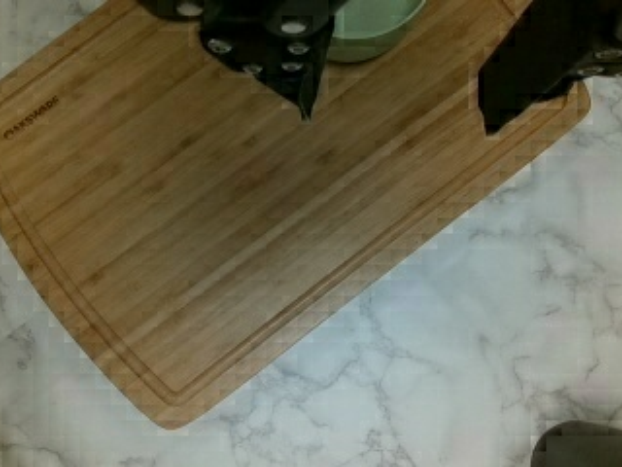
Please tell me the depth of the point at (86,34) as seen from the camera.
Answer:
46.6 cm
Please tell me the depth of the flat bamboo cutting board near (251,213) as seen from the camera.
Answer:
44.4 cm
Please tell me the depth of the point at (34,57) as seen from the camera.
Answer:
46.3 cm
Please tell me the depth of the point at (525,283) as seen from the camera.
Answer:
45.6 cm
Please tell me the depth of the point at (208,146) as seen from the camera.
Answer:
45.1 cm
